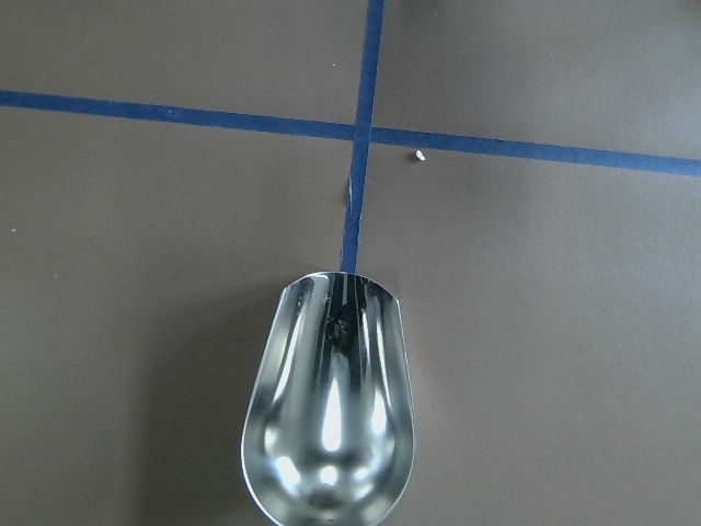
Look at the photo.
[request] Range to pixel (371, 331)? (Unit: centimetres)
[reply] 30.7
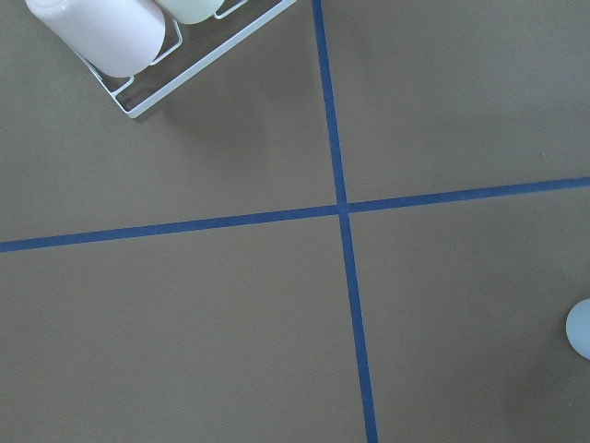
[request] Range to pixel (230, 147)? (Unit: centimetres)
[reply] 43.7
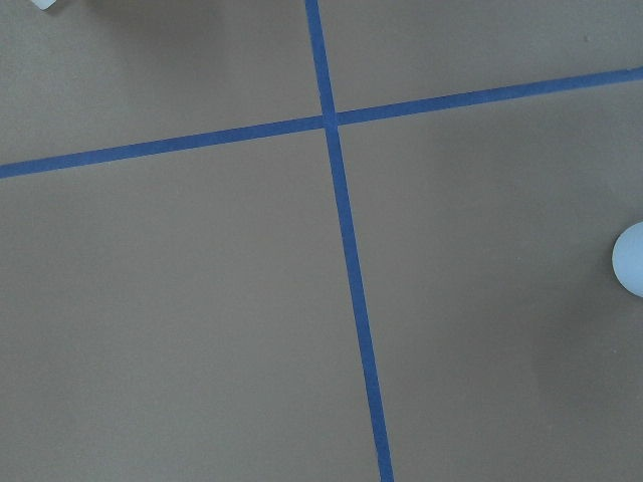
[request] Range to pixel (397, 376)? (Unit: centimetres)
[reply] 35.4
